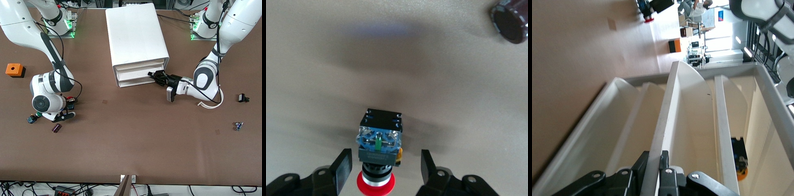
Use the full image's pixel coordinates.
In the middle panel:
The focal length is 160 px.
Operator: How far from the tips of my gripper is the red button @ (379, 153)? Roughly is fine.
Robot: About 0.03 m.
